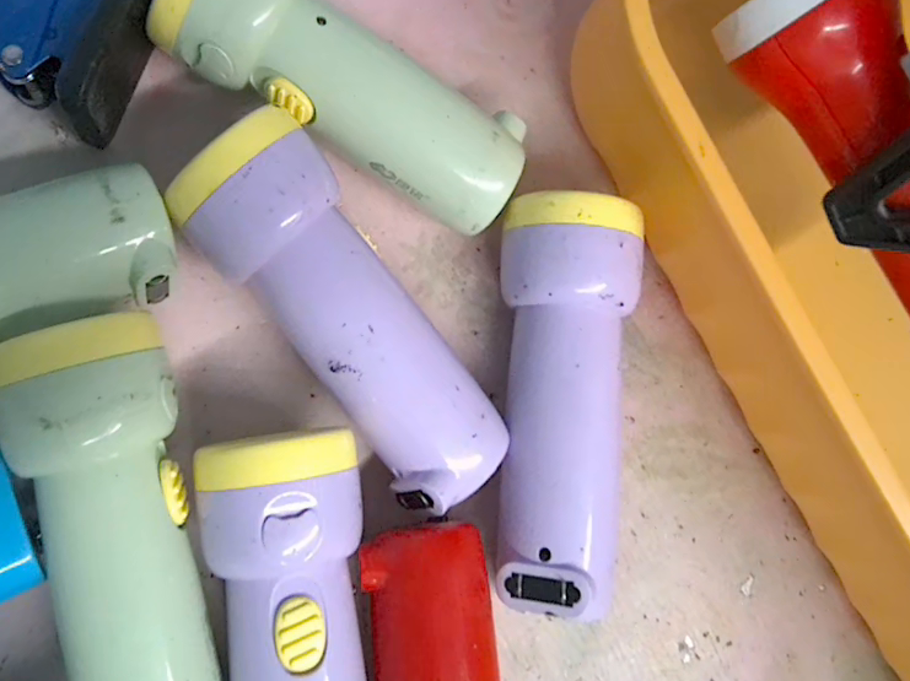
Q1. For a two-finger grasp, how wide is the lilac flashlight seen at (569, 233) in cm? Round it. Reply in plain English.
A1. About 3 cm across.

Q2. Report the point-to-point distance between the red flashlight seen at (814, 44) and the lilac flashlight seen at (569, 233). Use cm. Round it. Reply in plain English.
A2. Roughly 8 cm in a straight line.

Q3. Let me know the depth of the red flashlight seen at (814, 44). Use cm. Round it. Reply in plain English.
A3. Looks like 23 cm.

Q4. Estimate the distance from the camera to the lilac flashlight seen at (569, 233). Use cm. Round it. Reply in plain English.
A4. It's roughly 25 cm from the lens.

